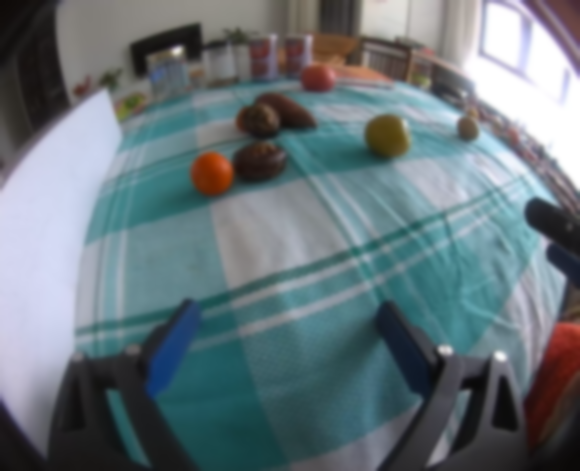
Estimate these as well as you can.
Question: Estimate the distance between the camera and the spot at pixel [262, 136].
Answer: Approx. 22.1 cm.

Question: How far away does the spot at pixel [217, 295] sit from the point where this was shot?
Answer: Approx. 11.9 cm.

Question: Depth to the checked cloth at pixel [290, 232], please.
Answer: Approx. 14.7 cm.

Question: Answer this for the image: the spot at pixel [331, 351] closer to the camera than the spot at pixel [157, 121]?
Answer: Yes.

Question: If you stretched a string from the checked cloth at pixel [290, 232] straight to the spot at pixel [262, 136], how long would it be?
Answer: Approx. 13.2 cm.

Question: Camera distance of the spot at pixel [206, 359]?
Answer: Approx. 9.6 cm.

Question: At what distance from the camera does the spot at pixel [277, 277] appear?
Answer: Approx. 12.5 cm.

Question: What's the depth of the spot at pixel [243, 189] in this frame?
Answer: Approx. 17.4 cm.

